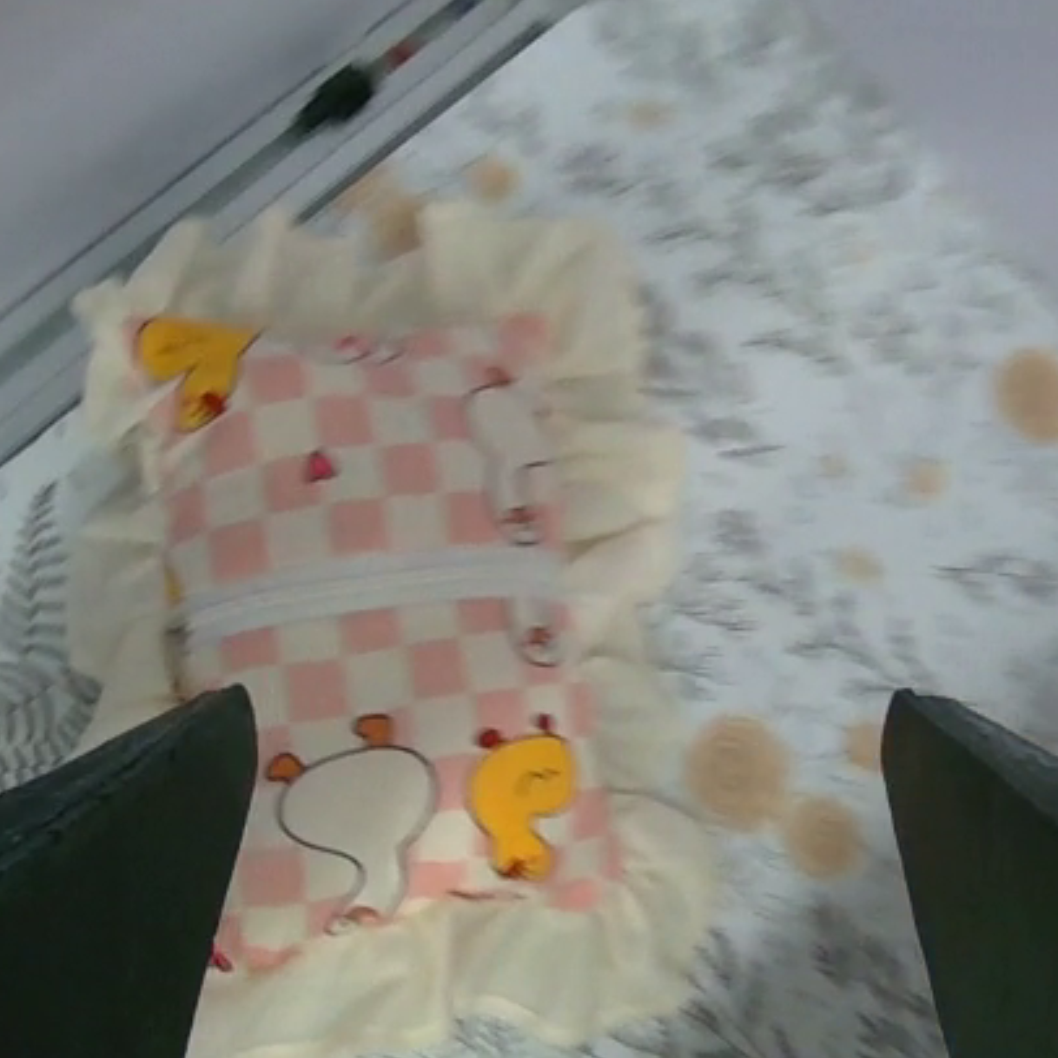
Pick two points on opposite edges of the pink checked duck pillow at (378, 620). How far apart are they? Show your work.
Physical size ≈ 16.5 cm
Edges: (341, 340), (416, 908)
Apparent size = √((416 - 341)² + (908 - 340)²) = 573 px
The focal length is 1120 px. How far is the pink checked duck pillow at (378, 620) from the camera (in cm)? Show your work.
Depth = focal length · physical size / apparent size = 1120 · 16.5 / 573 = 32.3 cm
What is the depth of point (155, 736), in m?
0.120
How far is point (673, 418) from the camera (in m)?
0.413
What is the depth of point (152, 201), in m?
0.386
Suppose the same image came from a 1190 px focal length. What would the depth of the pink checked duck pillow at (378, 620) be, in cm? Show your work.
Depth = focal length · physical size / apparent size = 1190 · 16.5 / 573 = 34.3 cm
